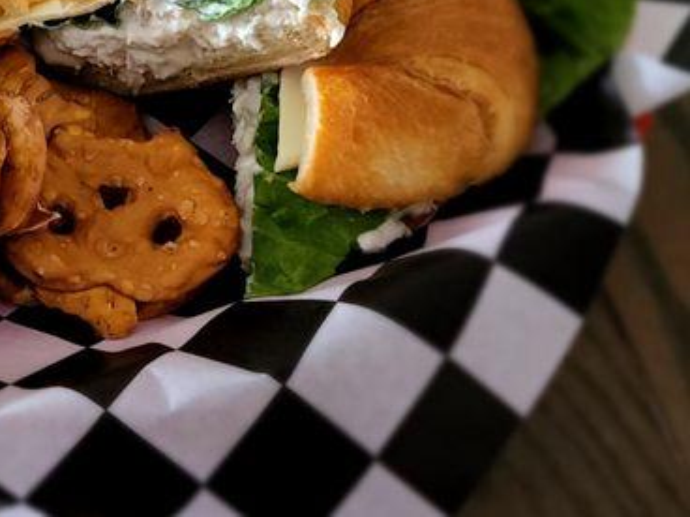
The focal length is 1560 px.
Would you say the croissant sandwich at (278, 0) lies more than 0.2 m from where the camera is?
Yes
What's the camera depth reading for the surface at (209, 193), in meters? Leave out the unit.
0.350
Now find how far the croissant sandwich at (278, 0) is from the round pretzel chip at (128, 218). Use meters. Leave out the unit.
0.058
